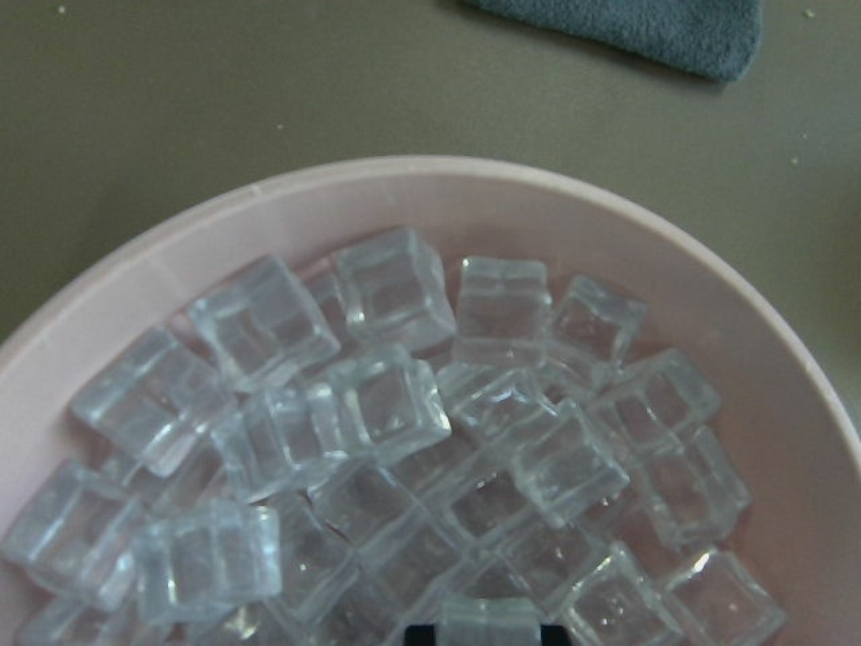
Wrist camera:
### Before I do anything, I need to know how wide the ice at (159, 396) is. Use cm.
Probably around 2.5 centimeters.

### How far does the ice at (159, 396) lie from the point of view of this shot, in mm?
135 millimeters from the camera.

